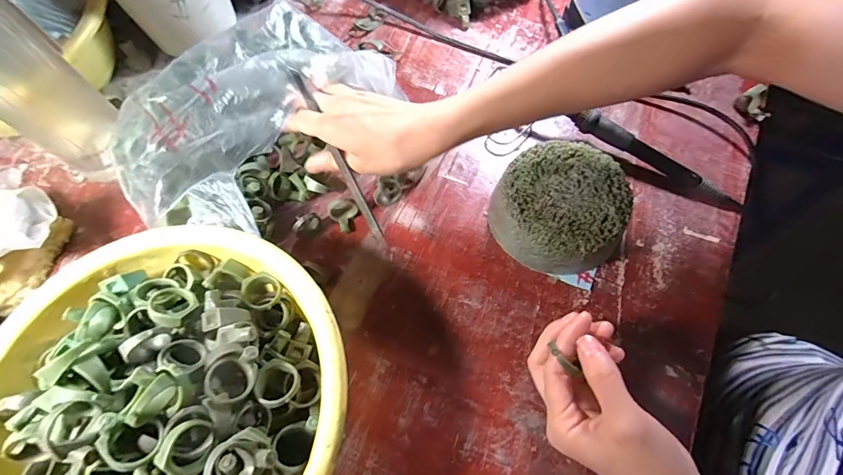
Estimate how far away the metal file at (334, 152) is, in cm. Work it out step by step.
Edges: (292, 70), (380, 238)
Actual size: about 15.4 cm
Apparent size = sqrt((380 - 292)^2 + (238 - 70)^2) = 190 px
Focal length: about 400 px
Distance = focal length * actual size / apparent size = 400 * 15.4 / 190 = 32.4 cm
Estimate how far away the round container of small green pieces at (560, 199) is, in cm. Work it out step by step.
Edges: (488, 207), (632, 207)
Actual size: about 12.1 cm
Apparent size = 632 - 488 = 144 px
Distance = focal length * actual size / apparent size = 400 * 12.1 / 144 = 33.6 cm
